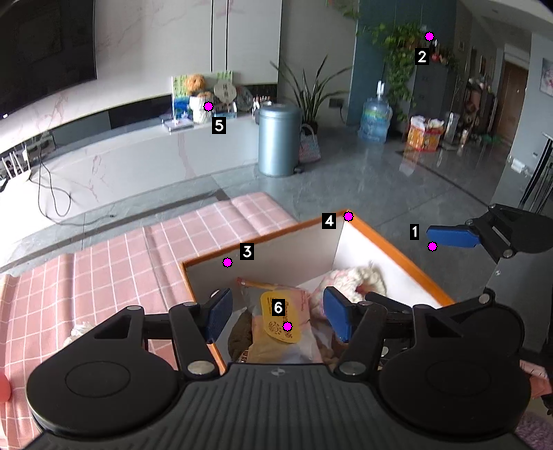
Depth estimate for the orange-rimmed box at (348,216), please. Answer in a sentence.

The image puts the orange-rimmed box at (348,216) at a depth of 31.7 centimetres.

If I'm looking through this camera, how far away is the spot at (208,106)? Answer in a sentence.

Relative to the camera, the spot at (208,106) sits at a depth of 131.9 centimetres.

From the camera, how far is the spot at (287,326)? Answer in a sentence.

The camera is separated from the spot at (287,326) by 23.5 centimetres.

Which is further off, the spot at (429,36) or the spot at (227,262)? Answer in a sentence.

Looking at the spot at (429,36) and the spot at (227,262), the one further back is the spot at (429,36).

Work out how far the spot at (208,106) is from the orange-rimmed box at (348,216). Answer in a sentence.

The direct distance between the spot at (208,106) and the orange-rimmed box at (348,216) works out to 131.2 centimetres.

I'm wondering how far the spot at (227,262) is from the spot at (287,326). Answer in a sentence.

Taking depth into account, the spot at (287,326) and the spot at (227,262) are 8.8 centimetres apart.

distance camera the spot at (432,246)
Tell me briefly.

The depth of the spot at (432,246) is 107.7 centimetres.

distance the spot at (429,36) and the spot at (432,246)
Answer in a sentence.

The 3D distance between the spot at (429,36) and the spot at (432,246) comes to 237.5 centimetres.

